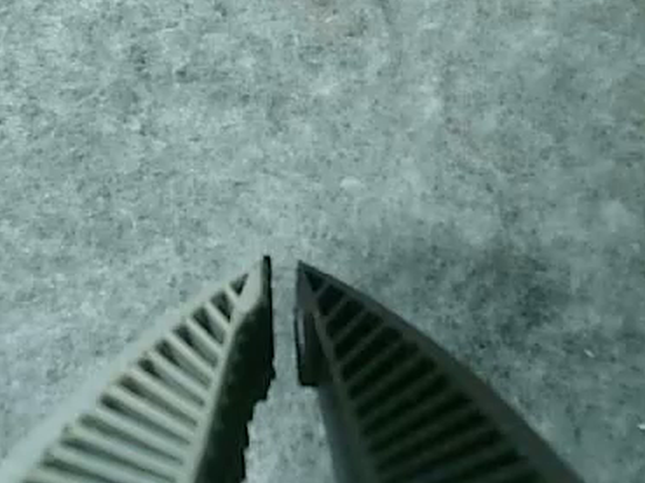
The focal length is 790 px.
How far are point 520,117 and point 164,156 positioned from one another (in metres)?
0.074

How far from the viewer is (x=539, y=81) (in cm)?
15.8

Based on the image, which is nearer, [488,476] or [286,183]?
[488,476]

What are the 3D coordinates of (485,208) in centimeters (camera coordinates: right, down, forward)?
(3.3, -0.7, 15.6)

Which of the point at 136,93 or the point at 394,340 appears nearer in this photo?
the point at 394,340

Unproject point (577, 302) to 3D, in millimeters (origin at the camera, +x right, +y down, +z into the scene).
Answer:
(49, 12, 151)

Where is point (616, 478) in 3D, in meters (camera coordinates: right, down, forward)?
(0.054, 0.043, 0.146)

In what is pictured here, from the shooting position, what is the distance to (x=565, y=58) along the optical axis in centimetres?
15.8

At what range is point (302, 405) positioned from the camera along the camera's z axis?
155 mm

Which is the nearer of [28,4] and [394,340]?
[394,340]

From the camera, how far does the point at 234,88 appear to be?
16.5cm

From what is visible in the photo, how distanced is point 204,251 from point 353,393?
64mm

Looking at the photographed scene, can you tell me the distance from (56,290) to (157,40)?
0.183ft

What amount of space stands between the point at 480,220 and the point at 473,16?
0.143 feet

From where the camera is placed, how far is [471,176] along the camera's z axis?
157mm

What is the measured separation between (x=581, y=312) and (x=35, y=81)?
122 mm

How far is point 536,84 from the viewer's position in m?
0.158

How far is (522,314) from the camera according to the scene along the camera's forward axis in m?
0.152

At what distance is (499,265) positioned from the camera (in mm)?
154

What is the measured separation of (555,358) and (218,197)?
2.90 inches

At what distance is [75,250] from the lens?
0.163 meters
